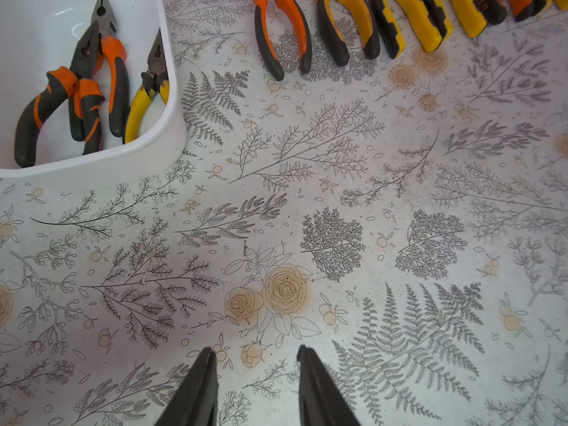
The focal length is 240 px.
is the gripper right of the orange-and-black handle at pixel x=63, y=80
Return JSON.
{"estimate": true}
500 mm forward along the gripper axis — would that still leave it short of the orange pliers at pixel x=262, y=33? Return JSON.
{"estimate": false}
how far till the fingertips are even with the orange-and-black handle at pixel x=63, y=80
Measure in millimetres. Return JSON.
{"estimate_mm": 184}
